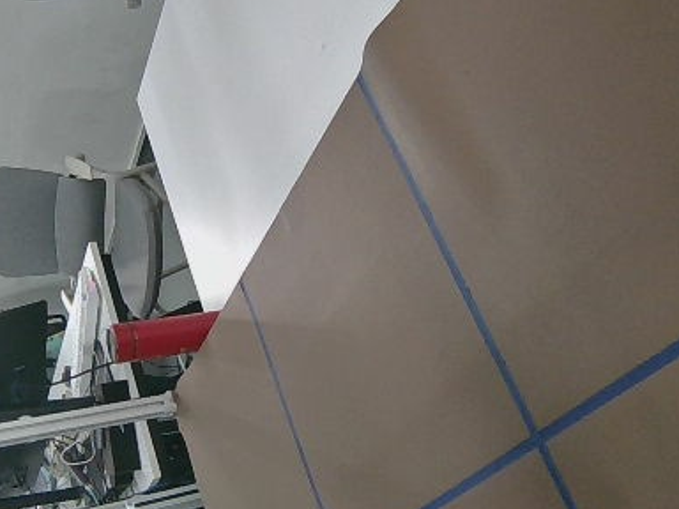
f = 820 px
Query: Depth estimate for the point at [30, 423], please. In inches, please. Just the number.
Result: 50.2
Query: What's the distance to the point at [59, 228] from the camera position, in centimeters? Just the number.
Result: 305.1
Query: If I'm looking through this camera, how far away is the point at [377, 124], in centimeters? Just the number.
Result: 81.8
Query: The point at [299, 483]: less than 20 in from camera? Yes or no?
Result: no
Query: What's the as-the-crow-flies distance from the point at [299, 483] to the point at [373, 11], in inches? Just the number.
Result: 23.4
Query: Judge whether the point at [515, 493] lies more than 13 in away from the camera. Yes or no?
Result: yes
